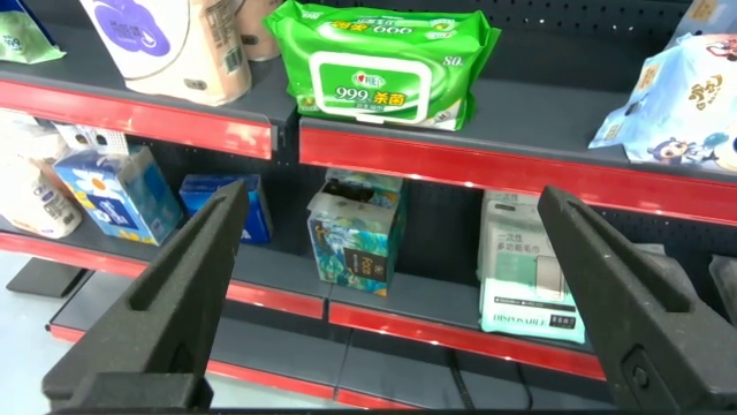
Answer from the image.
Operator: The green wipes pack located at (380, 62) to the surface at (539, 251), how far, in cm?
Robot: Somewhere around 48 centimeters.
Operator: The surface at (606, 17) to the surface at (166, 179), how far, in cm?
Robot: Somewhere around 81 centimeters.
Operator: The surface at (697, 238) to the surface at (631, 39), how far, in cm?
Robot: Somewhere around 46 centimeters.
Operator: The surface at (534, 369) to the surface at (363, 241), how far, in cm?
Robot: Somewhere around 64 centimeters.
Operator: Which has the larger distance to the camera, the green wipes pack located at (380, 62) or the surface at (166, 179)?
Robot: The surface at (166, 179) is deeper.
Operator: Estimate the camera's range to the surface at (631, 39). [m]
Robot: The depth is 0.55 meters.
